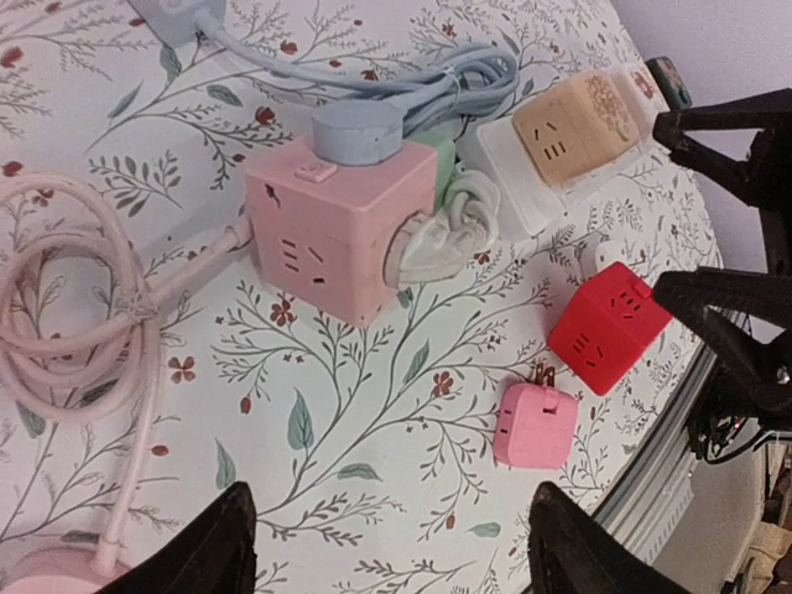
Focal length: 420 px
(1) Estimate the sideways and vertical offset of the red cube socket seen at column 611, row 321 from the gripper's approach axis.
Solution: 5.2 inches to the right and 1.1 inches down
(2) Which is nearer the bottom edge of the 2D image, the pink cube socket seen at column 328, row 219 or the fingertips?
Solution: the fingertips
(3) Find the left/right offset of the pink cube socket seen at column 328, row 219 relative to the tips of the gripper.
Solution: 0.9 inches to the left
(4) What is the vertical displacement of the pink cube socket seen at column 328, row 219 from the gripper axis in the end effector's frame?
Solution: 1.9 inches up
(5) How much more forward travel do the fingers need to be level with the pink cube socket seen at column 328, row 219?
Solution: 3.1 inches
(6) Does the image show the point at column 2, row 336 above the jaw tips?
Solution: yes
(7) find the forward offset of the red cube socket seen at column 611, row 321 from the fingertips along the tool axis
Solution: 5.6 inches
